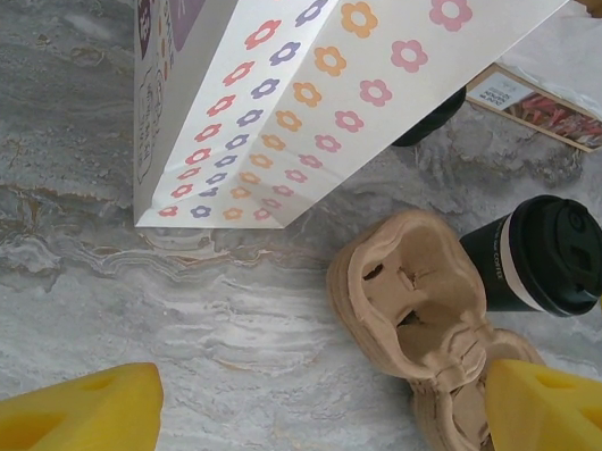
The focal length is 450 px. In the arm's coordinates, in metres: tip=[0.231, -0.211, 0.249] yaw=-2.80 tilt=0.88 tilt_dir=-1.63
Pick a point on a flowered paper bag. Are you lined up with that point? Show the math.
Flowered paper bag: at (289, 60)
Spot straight below the gripper: (171, 381)
Gap right in the image ≈ 0.009 m
Gap up in the image ≈ 0.124 m
Image right, in the arm's axes = (cos(yaw), sin(yaw)) = (cos(-2.80), sin(-2.80)) = (-0.942, -0.335)
Image up, in the arm's axes = (-sin(yaw), cos(yaw)) = (0.335, -0.942)
Move = gap right × image right + gap up × image up = 0.009 × (-0.942, -0.335) + 0.124 × (0.335, -0.942) = (0.033, -0.120) m
Target = tip + move = (0.231, -0.211) + (0.033, -0.120) = (0.264, -0.331) m
Distance to move = √(0.033² + (-0.120)²) = 0.124 m
Lined up (within 0.02 m)? 0.124 ≥ 0.02, so no
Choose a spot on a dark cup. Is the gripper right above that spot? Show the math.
Dark cup: at (541, 258)
Spot straight below the gripper: (171, 381)
Gap right in the image ≈ 0.217 m
Gap up in the image ≈ 0.079 m
Image right, in the arm's axes = (cos(yaw), sin(yaw)) = (cos(-2.80), sin(-2.80)) = (-0.942, -0.335)
Image up, in the arm's axes = (-sin(yaw), cos(yaw)) = (0.335, -0.942)
Move = gap right × image right + gap up × image up = 0.217 × (-0.942, -0.335) + 0.079 × (0.335, -0.942) = (-0.178, -0.147) m
Target = tip + move = (0.231, -0.211) + (-0.178, -0.147) = (0.053, -0.358) m
Distance to move = √((-0.178)² + (-0.147)²) = 0.231 m
Lined up (within 0.02 m)? 0.231 ≥ 0.02, so no
